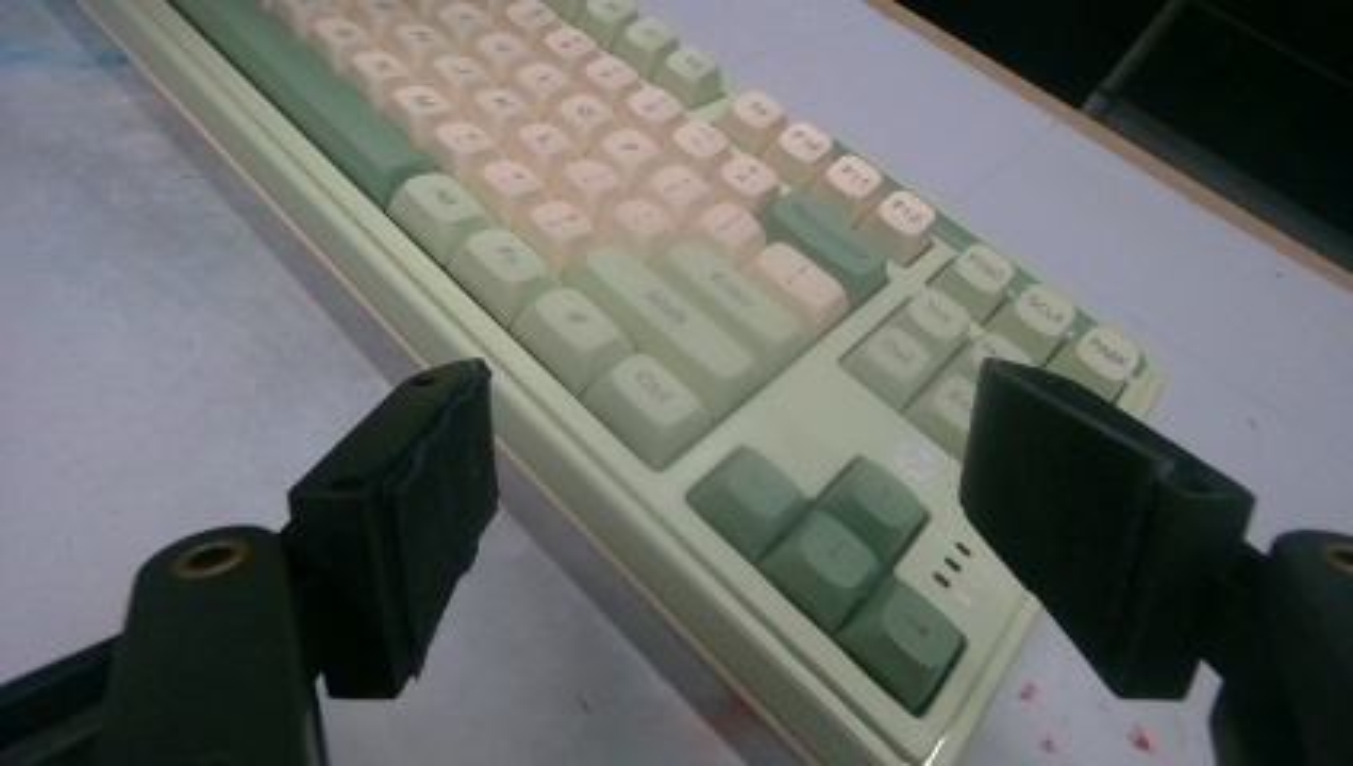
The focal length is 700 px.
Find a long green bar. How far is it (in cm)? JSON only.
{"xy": [358, 138], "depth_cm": 17.1}
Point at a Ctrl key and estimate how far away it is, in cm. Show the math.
Position in the image: (639, 400)
Edges: (613, 372), (687, 446)
Size in the image = √((687 − 613)² + (446 − 372)²) = 105 px
Physical size ≈ 2.2 cm
Distance = focal length × physical size / size in the image = 700 × 2.2 / 105 = 14.7 cm
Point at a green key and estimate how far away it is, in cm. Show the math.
Position in the image: (745, 499)
Edges: (716, 470), (781, 531)
Size in the image = √((781 − 716)² + (531 − 470)²) = 89 px
Physical size ≈ 1.7 cm
Distance = focal length × physical size / size in the image = 700 × 1.7 / 89 = 13.4 cm
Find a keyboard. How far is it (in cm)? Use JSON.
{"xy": [598, 228], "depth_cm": 17.8}
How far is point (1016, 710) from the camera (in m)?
0.152
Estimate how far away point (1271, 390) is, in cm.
26.5
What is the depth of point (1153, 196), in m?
0.352
